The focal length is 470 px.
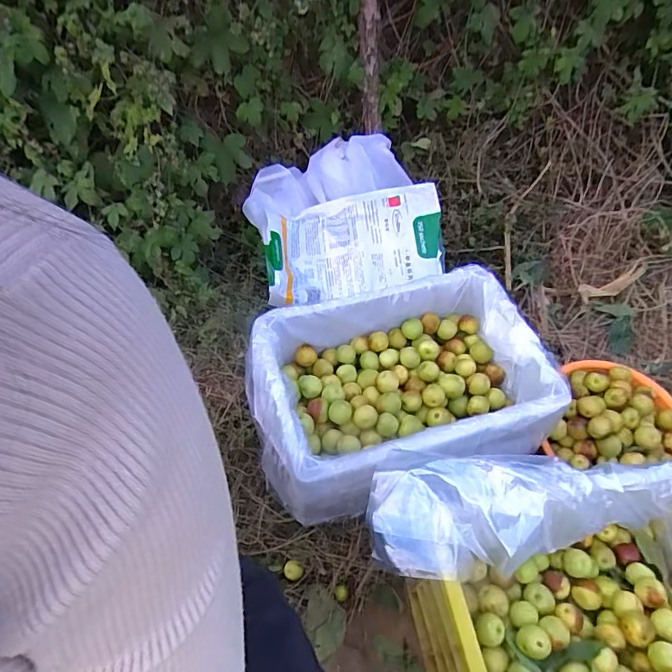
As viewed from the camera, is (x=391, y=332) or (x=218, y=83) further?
(x=218, y=83)

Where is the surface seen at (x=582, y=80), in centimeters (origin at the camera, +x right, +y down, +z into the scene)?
(65.2, -67.4, 125.1)

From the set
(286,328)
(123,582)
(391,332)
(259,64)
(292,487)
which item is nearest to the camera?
(123,582)

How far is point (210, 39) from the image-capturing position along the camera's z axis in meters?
1.065

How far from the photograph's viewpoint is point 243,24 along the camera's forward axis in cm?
100.6

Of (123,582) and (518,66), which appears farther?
(518,66)

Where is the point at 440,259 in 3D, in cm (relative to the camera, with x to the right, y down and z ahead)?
(24.0, -17.6, 108.5)

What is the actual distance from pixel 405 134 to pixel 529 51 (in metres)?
0.387

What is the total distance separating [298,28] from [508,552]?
130.8 centimetres

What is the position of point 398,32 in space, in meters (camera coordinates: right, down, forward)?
(0.178, -0.862, 1.346)

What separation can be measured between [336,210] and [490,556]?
2.757 ft

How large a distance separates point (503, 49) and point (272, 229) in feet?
2.493

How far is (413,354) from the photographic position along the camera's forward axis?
0.839 m

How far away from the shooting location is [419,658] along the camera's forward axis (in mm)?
685

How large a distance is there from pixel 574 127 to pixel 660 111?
0.679ft

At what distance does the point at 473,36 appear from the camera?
1276 mm

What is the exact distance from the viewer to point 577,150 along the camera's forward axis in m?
1.419

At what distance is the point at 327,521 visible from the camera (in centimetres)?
78.4

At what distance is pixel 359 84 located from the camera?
1.195m

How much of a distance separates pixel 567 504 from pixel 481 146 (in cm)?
104.4

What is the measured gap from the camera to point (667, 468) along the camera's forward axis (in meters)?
0.581

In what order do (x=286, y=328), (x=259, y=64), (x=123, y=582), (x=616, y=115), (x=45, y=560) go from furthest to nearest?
(x=616, y=115), (x=259, y=64), (x=286, y=328), (x=123, y=582), (x=45, y=560)
